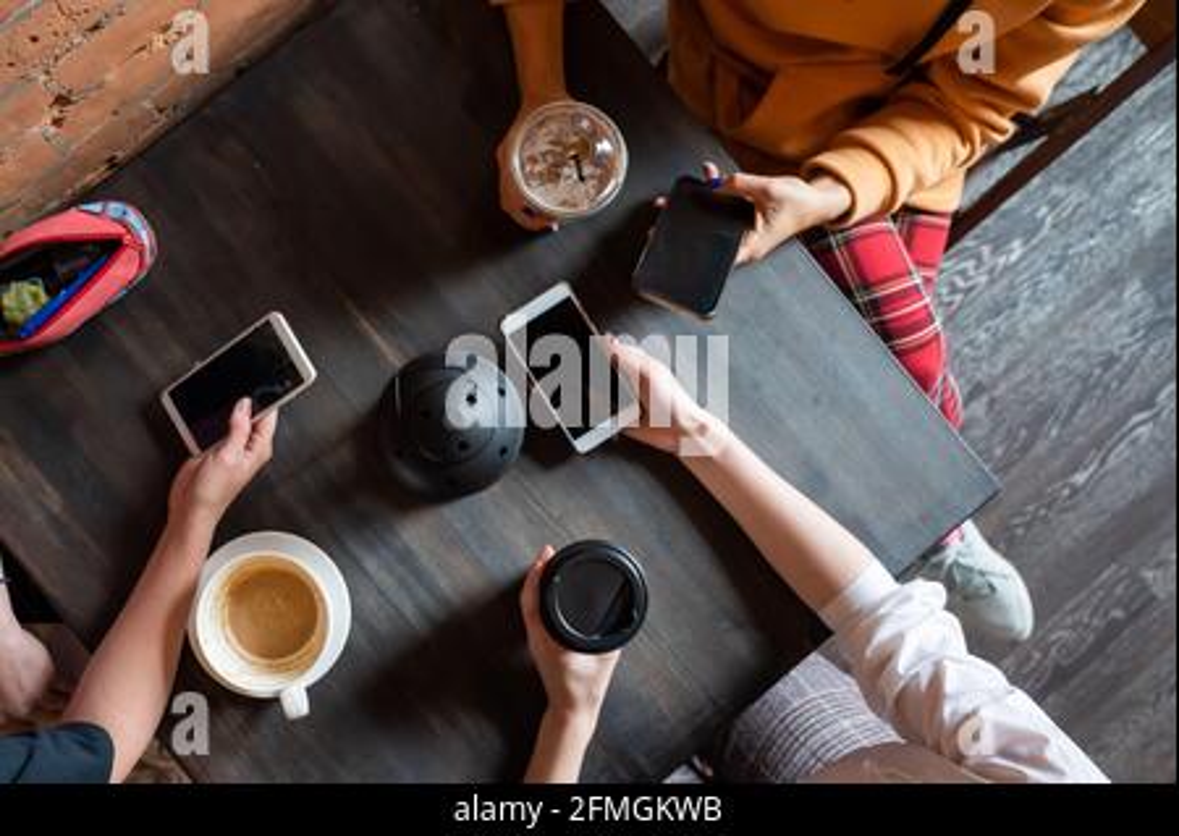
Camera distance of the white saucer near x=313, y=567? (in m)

1.46 m

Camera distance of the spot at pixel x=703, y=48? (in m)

1.73 m

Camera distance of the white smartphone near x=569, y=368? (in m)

1.50 m

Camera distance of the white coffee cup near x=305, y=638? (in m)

1.46 m

